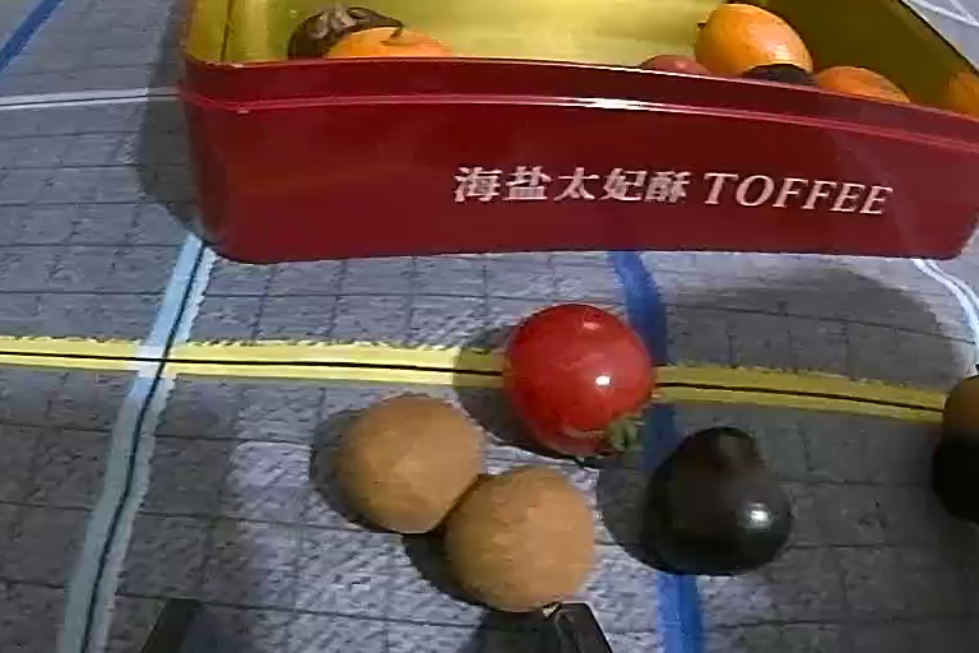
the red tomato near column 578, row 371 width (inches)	1.1
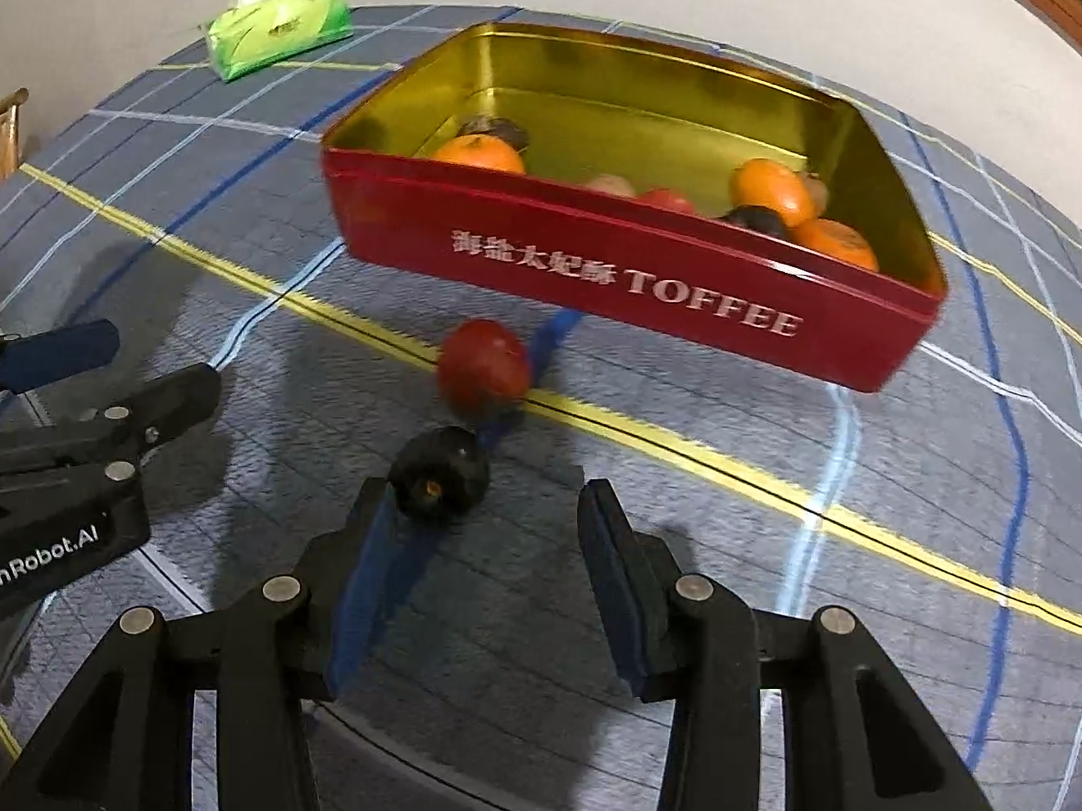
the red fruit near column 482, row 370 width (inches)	1.1
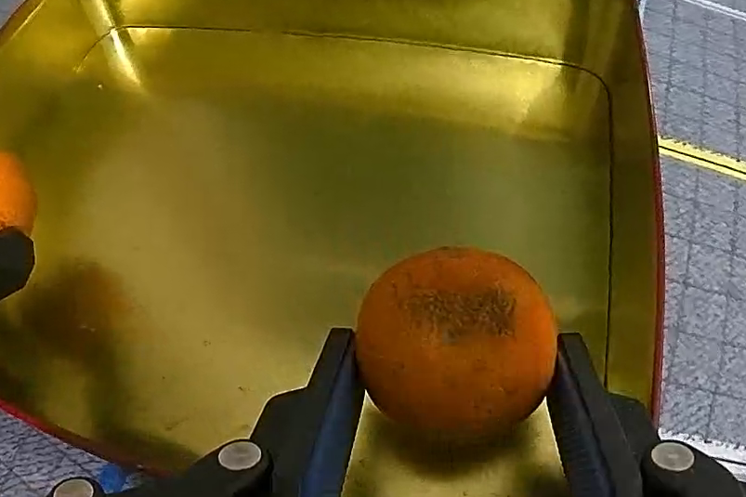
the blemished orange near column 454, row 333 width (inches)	1.5
